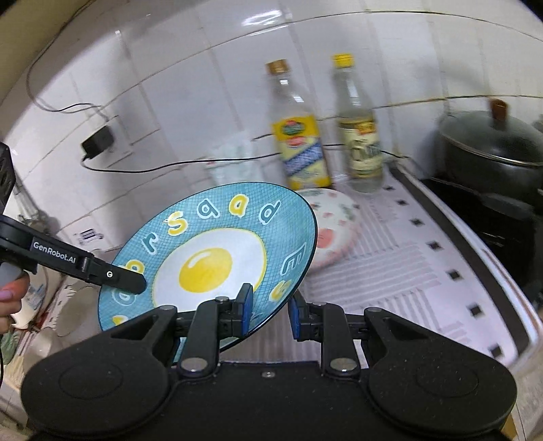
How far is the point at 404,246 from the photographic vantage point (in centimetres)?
30.5

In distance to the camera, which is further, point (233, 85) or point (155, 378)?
point (233, 85)

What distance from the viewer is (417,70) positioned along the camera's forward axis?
360 millimetres

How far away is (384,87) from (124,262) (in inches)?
19.98

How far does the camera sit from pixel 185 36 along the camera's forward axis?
1.095 ft

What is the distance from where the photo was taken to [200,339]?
0.068m

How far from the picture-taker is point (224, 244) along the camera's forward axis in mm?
226

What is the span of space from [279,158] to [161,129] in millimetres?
243

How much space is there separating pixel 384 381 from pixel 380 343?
0.021 metres

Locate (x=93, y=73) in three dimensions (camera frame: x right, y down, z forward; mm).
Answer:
(-361, -330, 348)

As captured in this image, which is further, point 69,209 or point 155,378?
point 69,209

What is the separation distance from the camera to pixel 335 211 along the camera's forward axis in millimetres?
393

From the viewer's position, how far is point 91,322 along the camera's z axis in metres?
0.386

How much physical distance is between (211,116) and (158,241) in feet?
0.968

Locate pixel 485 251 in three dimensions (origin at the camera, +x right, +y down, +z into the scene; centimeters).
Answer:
(28.7, 2.5, 24.1)

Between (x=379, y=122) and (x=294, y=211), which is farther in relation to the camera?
(x=379, y=122)

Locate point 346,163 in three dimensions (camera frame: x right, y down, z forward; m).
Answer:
(0.141, -0.125, 0.429)

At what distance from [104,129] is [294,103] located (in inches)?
14.51

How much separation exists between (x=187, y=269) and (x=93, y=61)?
0.494 meters

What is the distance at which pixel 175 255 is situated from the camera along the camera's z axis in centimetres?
23.3

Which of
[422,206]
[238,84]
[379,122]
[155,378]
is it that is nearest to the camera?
[155,378]

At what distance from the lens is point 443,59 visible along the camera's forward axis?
1.100ft

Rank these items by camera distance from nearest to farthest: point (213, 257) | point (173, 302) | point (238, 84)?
point (173, 302), point (213, 257), point (238, 84)
